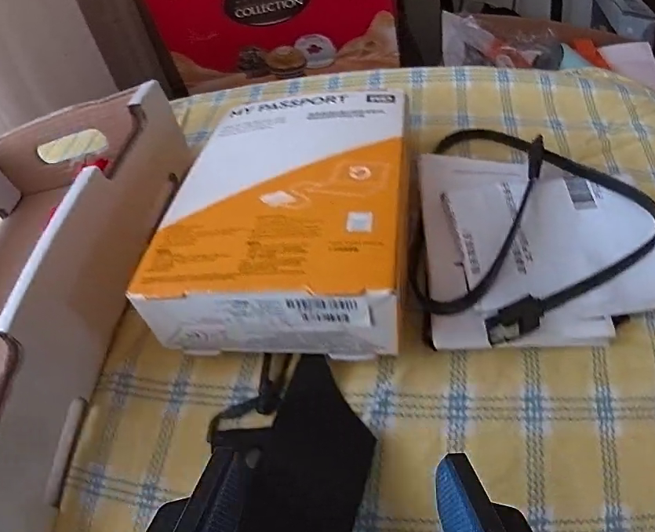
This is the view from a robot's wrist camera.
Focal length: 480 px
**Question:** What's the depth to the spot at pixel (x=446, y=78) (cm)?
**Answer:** 30.8 centimeters.

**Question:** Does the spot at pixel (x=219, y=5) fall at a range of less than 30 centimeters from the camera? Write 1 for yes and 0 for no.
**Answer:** 0

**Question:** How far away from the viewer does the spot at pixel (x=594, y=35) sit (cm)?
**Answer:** 61.9 centimeters.

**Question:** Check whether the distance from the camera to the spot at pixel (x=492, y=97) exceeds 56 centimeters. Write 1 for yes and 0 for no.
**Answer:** 0

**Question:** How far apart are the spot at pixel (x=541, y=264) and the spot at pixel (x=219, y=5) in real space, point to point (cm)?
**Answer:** 57.9 centimeters.

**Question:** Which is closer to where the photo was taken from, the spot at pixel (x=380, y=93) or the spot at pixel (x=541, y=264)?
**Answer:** The spot at pixel (x=541, y=264).

